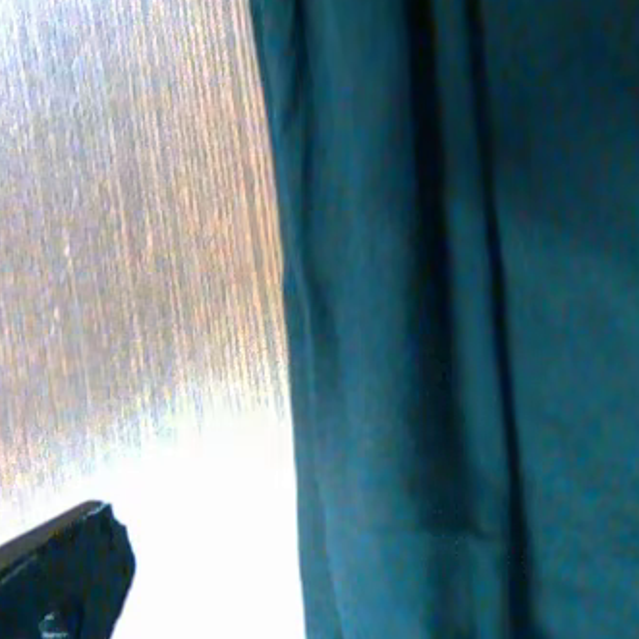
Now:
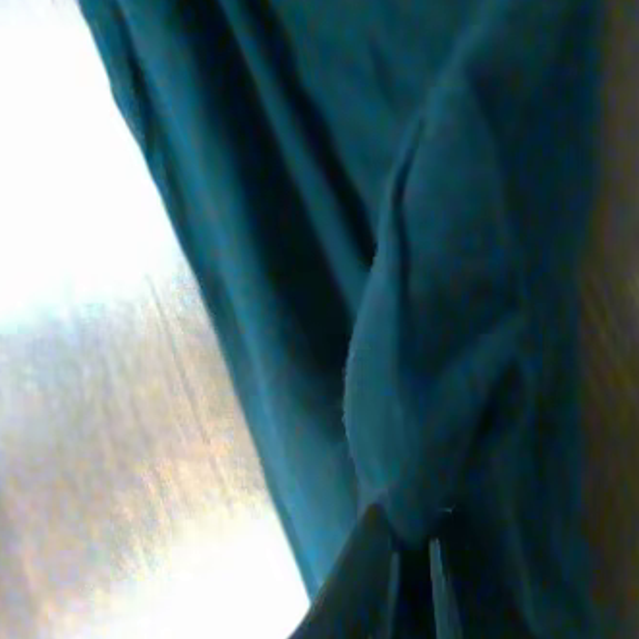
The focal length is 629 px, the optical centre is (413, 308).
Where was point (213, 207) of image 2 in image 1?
[387, 229]
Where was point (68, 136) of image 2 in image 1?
[181, 46]
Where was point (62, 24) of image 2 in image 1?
out of view
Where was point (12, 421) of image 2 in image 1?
[10, 365]
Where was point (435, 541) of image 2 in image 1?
on the gripper
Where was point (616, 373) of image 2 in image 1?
out of view
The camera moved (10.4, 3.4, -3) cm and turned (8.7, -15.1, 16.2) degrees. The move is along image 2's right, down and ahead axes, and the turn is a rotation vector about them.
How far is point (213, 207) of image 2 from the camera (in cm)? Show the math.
Match in image 1: (387, 229)
Lens distortion: small
Without the rotation = (387, 229) rotated by (-8.7, 15.1, -16.2) degrees = (545, 310)
Disparity in x = 545 - 213 = 332 px
Pixels from centre = 545 - 413 = 132 px
Depth = (focal length * move right - pixels from centre * move ahead) / disparity = (629 * 10.4 - 132 * (-3)) / 332 = (6541.6 - (-396)) / 332 = 6937.6 / 332 = 20.9 cm
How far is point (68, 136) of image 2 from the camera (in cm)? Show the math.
Match in image 1: (181, 46)
Lens distortion: small
Without the rotation = (181, 46) rotated by (-8.7, 15.1, -16.2) degrees = (317, 209)
Disparity in x = 317 - 68 = 249 px
Pixels from centre = 317 - 413 = -96 px
Depth = (focal length * move right - pixels from centre * move ahead) / disparity = (629 * 10.4 - (-96) * (-3)) / 249 = (6541.6 - 288) / 249 = 6253.6 / 249 = 25.1 cm
